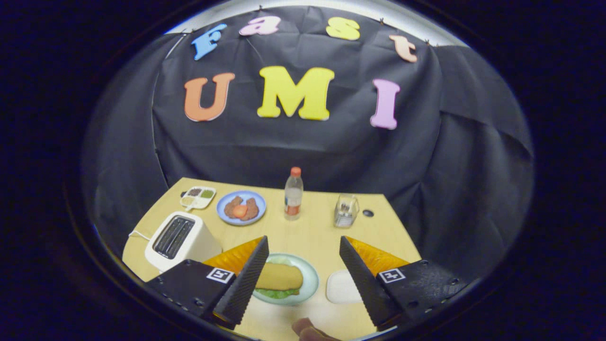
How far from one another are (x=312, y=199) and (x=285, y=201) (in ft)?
0.682

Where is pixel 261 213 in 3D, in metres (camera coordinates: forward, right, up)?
(0.542, -0.176, -0.173)

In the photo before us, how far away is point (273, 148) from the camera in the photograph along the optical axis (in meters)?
0.753

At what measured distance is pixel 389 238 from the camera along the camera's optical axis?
0.477 meters

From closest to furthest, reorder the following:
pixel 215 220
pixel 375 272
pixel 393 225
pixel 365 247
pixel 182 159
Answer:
1. pixel 375 272
2. pixel 365 247
3. pixel 215 220
4. pixel 393 225
5. pixel 182 159

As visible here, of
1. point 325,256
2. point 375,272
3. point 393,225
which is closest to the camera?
point 375,272

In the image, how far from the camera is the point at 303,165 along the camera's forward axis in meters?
0.807

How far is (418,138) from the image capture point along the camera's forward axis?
0.707 metres

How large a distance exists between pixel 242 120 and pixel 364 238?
0.805 meters

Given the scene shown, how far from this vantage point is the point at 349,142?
2.487ft

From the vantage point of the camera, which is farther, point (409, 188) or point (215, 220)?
point (409, 188)

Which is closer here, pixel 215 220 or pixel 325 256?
pixel 325 256

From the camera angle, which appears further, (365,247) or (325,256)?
(325,256)

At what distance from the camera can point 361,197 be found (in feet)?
2.397

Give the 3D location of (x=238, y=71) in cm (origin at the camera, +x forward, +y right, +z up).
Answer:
(52.7, -34.5, 58.5)

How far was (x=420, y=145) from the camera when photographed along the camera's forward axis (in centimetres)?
72.2

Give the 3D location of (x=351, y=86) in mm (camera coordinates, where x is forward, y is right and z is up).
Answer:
(614, 218, 490)

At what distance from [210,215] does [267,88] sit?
692 millimetres

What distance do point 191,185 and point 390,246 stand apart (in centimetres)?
94.8

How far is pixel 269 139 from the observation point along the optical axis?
0.733 metres

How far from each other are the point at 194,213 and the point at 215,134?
461 mm

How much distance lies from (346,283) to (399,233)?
1.126 feet

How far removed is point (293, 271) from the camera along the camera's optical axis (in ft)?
1.076
